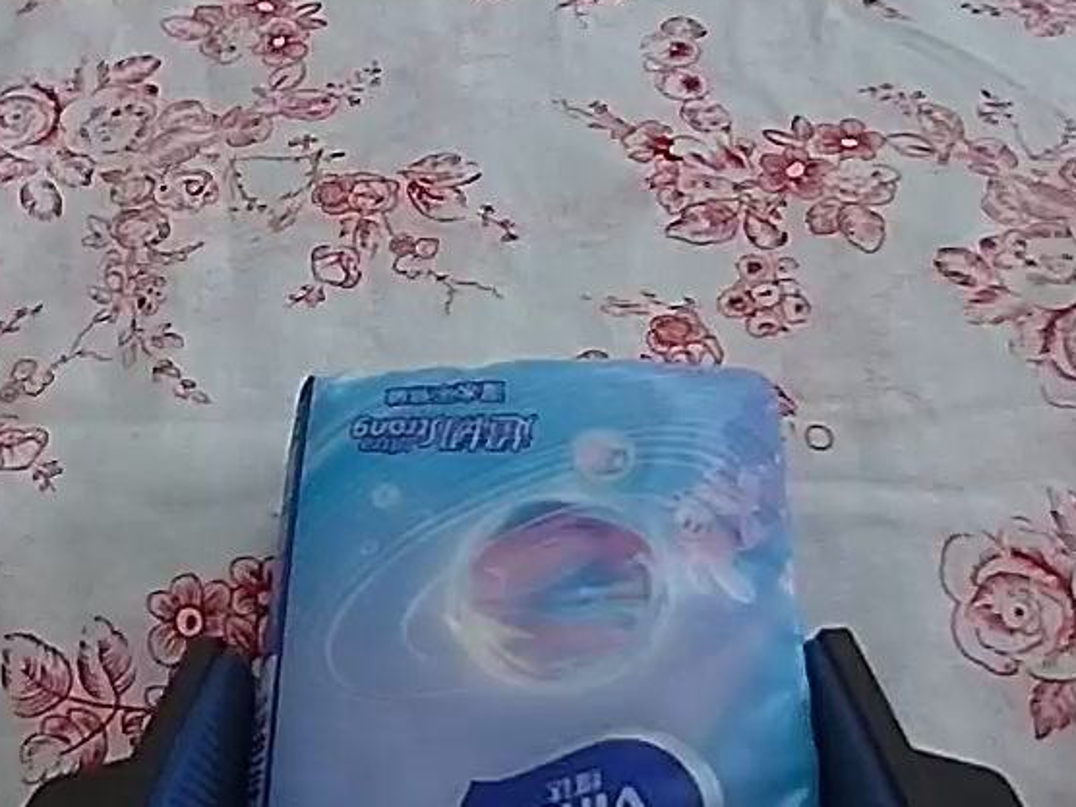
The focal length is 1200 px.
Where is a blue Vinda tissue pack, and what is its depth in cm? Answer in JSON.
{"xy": [542, 717], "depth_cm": 10.2}
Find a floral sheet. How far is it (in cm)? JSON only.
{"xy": [339, 39], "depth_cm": 19.8}
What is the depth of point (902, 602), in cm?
13.2
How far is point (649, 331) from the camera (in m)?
0.158
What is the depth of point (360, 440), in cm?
12.1
